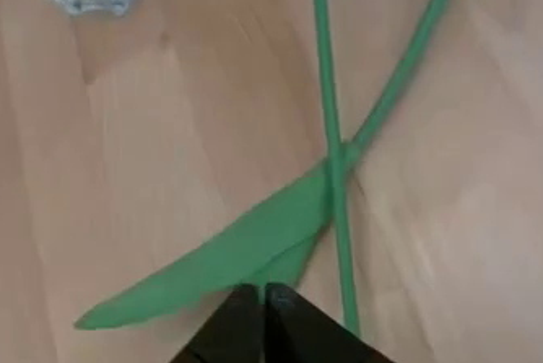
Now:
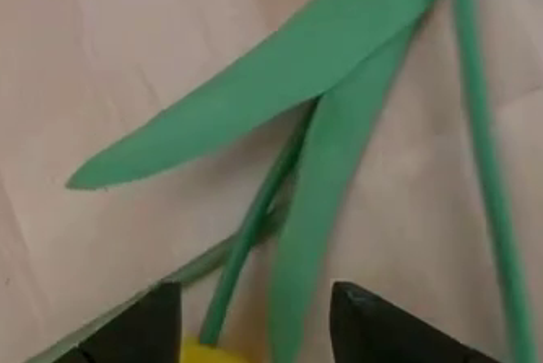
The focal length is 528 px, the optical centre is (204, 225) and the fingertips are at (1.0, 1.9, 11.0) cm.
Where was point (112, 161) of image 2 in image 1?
[109, 310]
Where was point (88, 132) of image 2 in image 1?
[101, 287]
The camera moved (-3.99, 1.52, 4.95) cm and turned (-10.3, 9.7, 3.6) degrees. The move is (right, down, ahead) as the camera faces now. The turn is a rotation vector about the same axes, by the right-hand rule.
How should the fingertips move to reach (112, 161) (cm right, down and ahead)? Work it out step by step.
In image 1: (109, 310)
Lens distortion: small
Without the rotation = (109, 310) rotated by (10.3, -9.7, -3.6) degrees = (18, 225)
Parallax in x = 18 - 112 = -94 px
Pixels from centre = 18 - 204 = -186 px
Depth = (focal length × move right - pixels from centre × move ahead) / parallax = (528 × (-3.99) - (-186) × 4.95) / (-94) = (-2106.72 - (-920.7)) / (-94) = -1186.02 / (-94) = 12.6 cm
Right of the camera = (x - centre x) × depth / focal length = (112 - 204) × 12.6 / 528 = -2.2 cm
Down from the camera = (y - centre y) × depth / focal length = (161 - 225) × 12.6 / 528 = -1.5 cm
From the fingertips = (right, down, depth) - fingertips = (-2.2, -1.5, 12.6) - (1.0, 1.9, 11.0) = (-3.2, -3.4, 1.6) cm
Between the fingers? no
